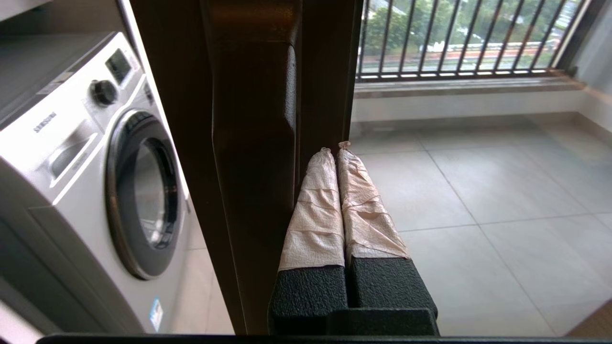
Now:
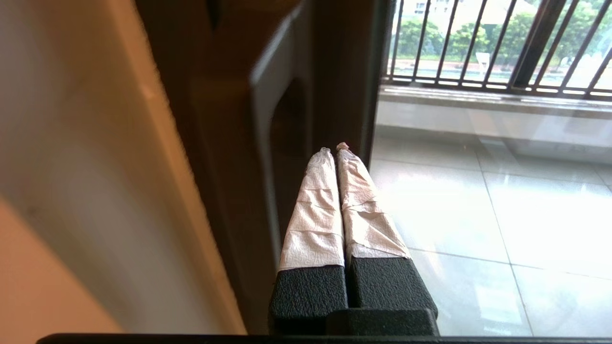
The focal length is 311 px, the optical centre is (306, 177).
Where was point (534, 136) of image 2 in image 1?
[367, 121]
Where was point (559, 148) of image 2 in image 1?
[388, 130]
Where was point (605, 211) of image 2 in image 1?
[420, 178]
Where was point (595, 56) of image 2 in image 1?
[398, 49]
